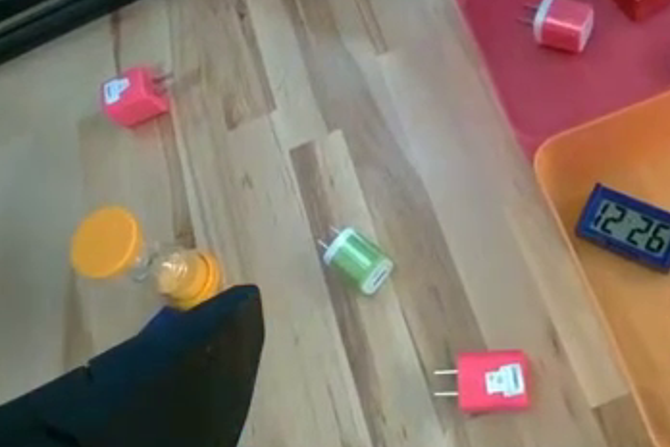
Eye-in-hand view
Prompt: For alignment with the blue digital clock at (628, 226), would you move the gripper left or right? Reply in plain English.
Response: The blue digital clock at (628, 226) is positioned to the gripper's right.

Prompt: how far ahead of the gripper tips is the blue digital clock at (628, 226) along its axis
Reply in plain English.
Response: The forward distance from the fingertips along the gripper's axis to the blue digital clock at (628, 226) is 25.8 centimetres.

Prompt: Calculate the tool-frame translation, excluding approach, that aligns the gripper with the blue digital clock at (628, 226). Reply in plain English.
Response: Aligning the claw with the blue digital clock at (628, 226) in the gripper's frame takes 11.3 centimetres to the right and 9.6 centimetres down.

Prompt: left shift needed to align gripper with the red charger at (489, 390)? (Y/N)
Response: N

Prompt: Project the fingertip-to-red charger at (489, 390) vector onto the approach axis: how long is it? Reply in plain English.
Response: For the fingertips to be even with the red charger at (489, 390), the arm must advance 19.3 centimetres.

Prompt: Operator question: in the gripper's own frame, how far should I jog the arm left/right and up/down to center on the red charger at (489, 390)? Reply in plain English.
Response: To center the red charger at (489, 390) on the tool axis, the gripper moves 2.4 centimetres to the right and 16.7 centimetres down.

